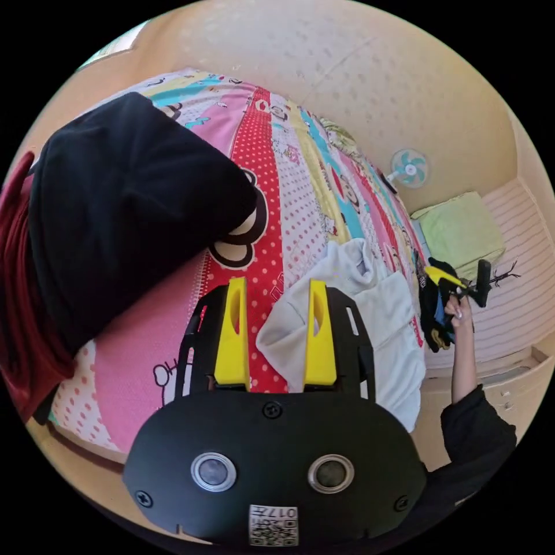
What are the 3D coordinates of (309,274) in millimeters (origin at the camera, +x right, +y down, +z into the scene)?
(49, -12, 256)

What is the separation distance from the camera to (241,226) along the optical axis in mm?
232

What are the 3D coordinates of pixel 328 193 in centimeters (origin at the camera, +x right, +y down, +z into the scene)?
(14.1, -25.5, 41.5)

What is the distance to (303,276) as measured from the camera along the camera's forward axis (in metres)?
0.26

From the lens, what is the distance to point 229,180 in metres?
0.14

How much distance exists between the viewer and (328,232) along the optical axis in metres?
0.34

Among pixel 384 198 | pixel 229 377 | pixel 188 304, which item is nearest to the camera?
pixel 229 377

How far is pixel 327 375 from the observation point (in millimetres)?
63

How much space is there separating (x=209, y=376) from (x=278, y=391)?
0.15 metres

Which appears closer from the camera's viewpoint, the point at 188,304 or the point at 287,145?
the point at 188,304

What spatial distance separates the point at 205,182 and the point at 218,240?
0.09 metres

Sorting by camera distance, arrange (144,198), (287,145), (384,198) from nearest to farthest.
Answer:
1. (144,198)
2. (287,145)
3. (384,198)

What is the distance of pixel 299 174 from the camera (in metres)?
0.37

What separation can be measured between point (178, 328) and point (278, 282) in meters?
0.14

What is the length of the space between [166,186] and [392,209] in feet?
4.05

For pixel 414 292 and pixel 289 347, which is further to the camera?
pixel 414 292

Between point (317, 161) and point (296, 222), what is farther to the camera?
point (317, 161)

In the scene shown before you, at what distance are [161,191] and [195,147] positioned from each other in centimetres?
6.0

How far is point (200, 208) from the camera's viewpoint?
0.419 feet

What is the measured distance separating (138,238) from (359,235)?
0.51 meters

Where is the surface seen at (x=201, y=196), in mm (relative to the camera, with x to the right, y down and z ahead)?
(-69, -76, 124)

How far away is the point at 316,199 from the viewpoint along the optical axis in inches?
14.48

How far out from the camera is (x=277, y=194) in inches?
11.56
